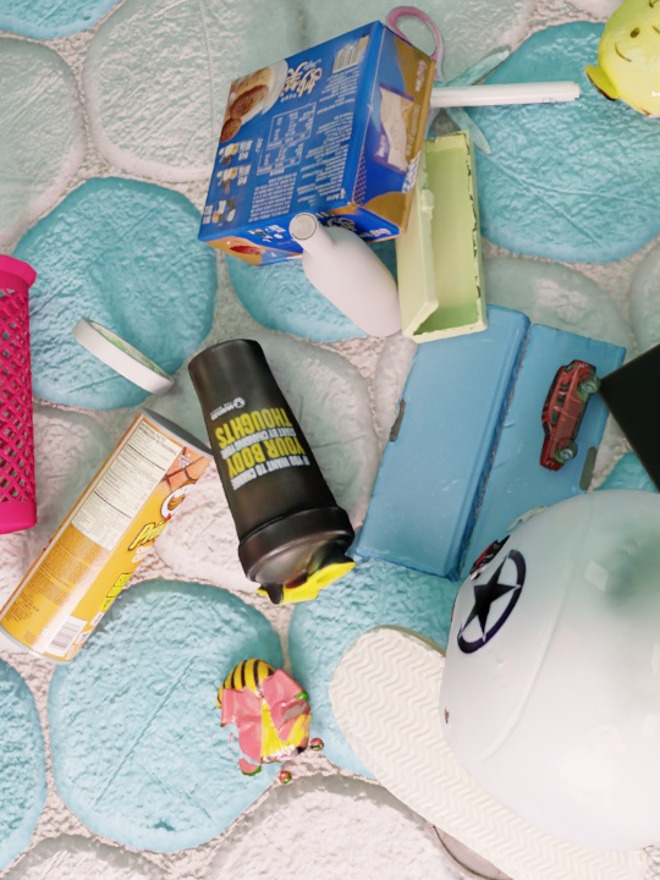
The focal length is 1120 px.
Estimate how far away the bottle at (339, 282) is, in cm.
89.1
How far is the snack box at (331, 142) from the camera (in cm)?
93.4
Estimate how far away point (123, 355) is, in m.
0.966
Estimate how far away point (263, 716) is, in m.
0.897
